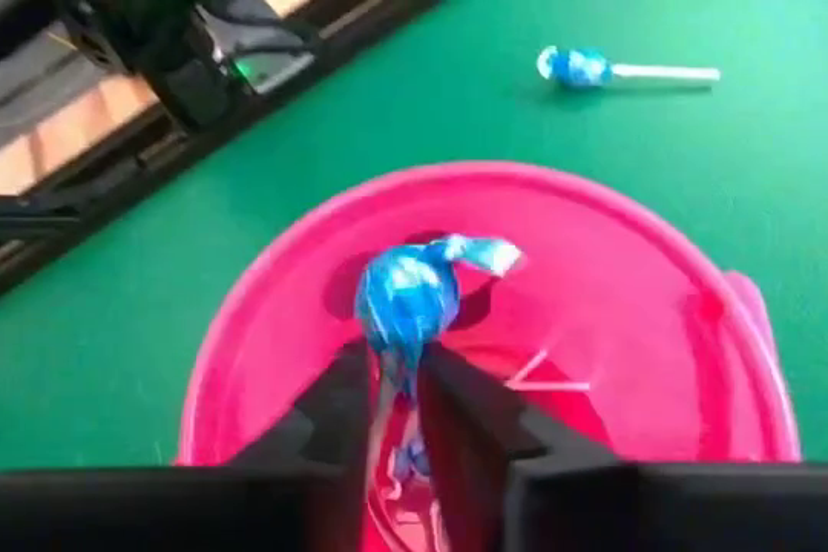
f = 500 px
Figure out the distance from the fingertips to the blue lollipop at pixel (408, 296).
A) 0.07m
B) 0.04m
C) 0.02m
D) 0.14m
C)
